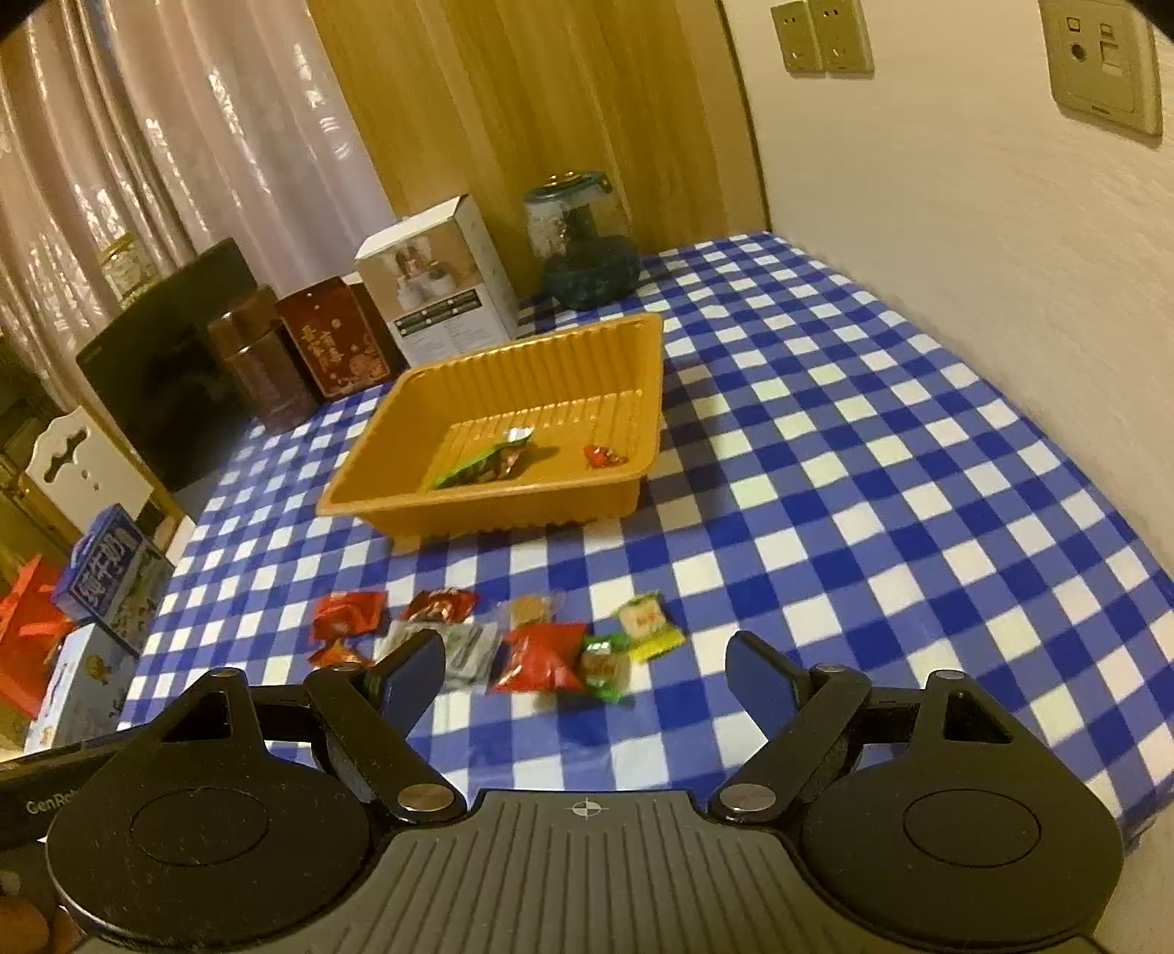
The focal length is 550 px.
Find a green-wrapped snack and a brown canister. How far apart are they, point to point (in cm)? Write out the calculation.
Green-wrapped snack: pixel (601, 664), depth ≈ 29.7 cm
Brown canister: pixel (246, 336), depth ≈ 60.9 cm
Gap across the image ≈ 56.1 cm
Depth gap = 60.9 − 29.7 = 31.2 cm
Distance = √(gap across the image² + depth gap²) = √(56.1² + 31.2²) = 64.2 cm
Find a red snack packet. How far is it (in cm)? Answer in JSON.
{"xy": [446, 604], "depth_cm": 37.2}
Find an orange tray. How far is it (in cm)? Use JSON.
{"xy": [580, 385], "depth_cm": 51.2}
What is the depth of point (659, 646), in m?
0.30
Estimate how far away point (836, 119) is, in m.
0.42
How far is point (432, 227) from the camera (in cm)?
53.8
